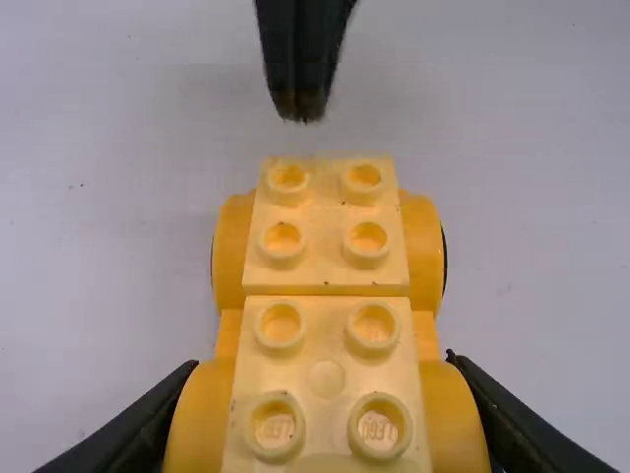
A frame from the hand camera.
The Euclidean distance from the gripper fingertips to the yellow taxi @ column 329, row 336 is 3.2 centimeters.
